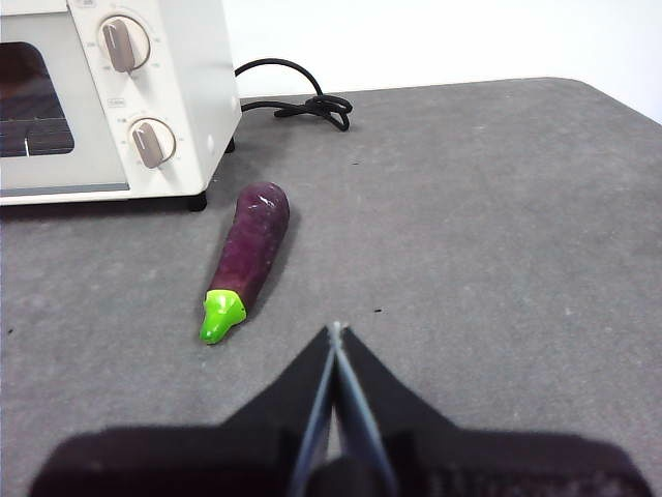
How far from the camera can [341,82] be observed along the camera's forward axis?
2.493 ft

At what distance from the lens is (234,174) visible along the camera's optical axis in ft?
1.685

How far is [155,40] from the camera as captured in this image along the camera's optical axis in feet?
1.110

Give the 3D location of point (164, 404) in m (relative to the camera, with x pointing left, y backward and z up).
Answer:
(0.097, -0.260, -0.087)

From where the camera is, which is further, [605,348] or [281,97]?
[281,97]

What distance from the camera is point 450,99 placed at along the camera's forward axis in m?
0.698

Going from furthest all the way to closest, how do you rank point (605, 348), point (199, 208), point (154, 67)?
point (199, 208) → point (154, 67) → point (605, 348)

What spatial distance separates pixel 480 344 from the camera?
0.287m

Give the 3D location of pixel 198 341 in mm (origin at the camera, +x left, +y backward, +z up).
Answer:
(90, -299, -60)

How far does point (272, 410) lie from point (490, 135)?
0.554 metres

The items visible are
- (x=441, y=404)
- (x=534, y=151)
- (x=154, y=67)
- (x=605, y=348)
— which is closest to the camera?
(x=441, y=404)

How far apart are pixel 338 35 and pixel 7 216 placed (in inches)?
20.05

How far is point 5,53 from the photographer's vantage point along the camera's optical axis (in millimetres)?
343

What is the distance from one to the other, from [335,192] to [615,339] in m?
0.274

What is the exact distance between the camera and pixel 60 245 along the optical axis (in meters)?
0.402

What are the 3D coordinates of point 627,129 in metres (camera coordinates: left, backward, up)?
(-0.345, -0.562, 0.140)

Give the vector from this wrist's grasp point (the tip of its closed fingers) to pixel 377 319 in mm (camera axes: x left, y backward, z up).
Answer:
(-25, -176, -22)

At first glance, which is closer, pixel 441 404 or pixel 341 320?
pixel 441 404

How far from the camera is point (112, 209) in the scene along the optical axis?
1.486ft

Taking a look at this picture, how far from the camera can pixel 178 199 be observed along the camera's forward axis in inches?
18.34

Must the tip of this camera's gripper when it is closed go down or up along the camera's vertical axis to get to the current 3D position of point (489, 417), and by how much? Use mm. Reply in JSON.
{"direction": "down", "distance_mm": 63}

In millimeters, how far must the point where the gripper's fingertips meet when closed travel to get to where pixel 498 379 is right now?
166

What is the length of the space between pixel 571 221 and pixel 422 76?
447 mm

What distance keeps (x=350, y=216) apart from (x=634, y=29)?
62.2 cm

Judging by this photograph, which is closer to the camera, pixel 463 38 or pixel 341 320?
pixel 341 320

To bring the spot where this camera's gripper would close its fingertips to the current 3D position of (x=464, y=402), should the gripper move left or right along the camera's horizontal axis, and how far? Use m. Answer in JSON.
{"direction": "right", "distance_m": 0.068}

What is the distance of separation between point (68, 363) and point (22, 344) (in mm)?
44
